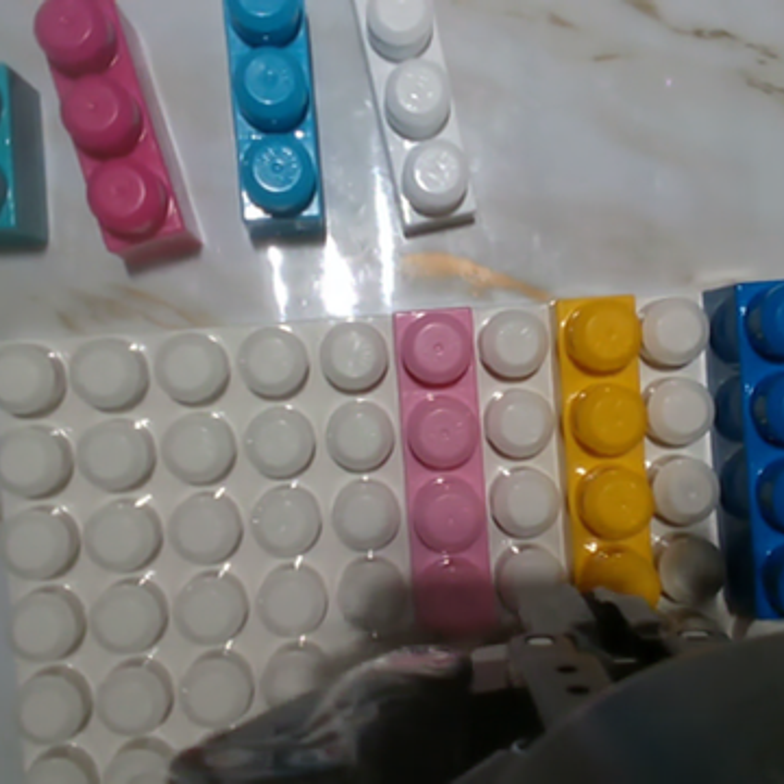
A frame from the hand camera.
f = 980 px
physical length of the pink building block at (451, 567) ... 128 mm.
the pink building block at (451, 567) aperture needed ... 31 mm.
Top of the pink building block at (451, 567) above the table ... 50 mm.
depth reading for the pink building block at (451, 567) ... 391 mm.
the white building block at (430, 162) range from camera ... 385 mm.
